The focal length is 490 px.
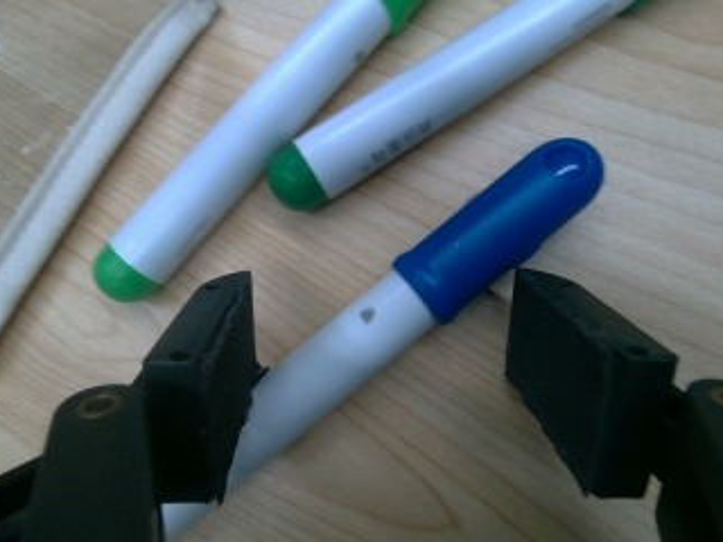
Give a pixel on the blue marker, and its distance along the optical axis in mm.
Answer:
(448, 260), 100 mm

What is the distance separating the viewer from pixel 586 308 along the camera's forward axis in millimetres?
76

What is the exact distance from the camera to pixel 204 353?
0.063m

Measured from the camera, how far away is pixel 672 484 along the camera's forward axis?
0.214 ft

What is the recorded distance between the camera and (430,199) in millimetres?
116

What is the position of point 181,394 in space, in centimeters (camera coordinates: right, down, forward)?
(-2.2, 1.5, 6.0)

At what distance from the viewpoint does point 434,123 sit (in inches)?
4.30

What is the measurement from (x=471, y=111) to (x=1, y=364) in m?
0.131

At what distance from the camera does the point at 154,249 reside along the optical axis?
106 millimetres

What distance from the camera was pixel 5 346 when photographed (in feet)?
0.389

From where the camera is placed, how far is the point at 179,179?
0.356 ft

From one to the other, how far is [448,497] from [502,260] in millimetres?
52

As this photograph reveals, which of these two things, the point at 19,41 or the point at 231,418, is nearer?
the point at 231,418

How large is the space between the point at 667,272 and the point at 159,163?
12.2cm

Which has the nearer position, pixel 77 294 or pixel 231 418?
pixel 231 418

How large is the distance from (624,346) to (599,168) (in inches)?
1.86

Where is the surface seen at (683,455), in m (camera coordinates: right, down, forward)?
(0.040, 0.023, 0.063)
